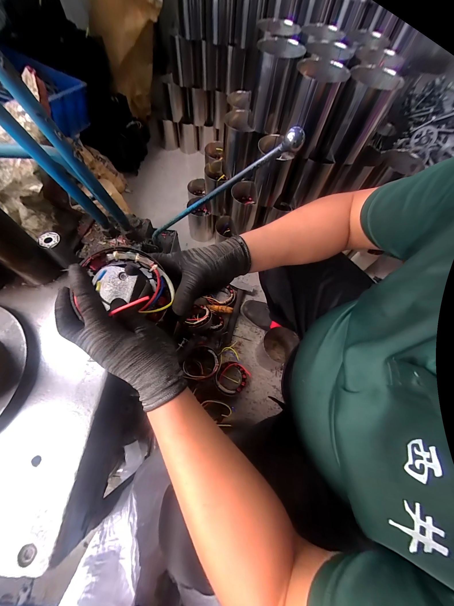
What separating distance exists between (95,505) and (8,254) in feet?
1.49

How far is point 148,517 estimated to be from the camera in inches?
17.65

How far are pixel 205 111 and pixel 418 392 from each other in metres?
1.49

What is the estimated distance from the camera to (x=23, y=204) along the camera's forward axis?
1.679 feet

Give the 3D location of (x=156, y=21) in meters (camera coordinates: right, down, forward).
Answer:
(-0.374, -1.485, 1.155)

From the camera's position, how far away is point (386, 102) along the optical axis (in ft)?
1.64

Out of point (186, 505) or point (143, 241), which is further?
point (143, 241)

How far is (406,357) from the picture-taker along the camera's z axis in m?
0.22

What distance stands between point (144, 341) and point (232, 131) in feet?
2.31

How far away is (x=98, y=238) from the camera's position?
0.60m

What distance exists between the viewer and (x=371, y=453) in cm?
22.3

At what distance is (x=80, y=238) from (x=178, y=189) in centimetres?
84.2

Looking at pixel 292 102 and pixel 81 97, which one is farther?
pixel 81 97

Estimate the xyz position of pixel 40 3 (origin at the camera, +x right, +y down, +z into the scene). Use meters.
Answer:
(-0.692, -1.111, 0.811)

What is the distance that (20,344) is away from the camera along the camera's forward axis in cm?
36.6

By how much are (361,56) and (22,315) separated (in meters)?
0.99

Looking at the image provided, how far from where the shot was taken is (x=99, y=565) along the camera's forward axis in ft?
1.07

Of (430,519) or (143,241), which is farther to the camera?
(143,241)

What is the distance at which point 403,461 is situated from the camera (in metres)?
0.19

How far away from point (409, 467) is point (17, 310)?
0.61 metres

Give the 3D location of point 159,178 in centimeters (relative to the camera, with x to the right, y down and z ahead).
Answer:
(-40.1, -73.6, 129.1)

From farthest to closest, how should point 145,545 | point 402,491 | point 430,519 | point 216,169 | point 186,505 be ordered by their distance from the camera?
point 216,169 > point 145,545 > point 186,505 > point 402,491 > point 430,519

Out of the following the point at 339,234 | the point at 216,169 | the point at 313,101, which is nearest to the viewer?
the point at 339,234
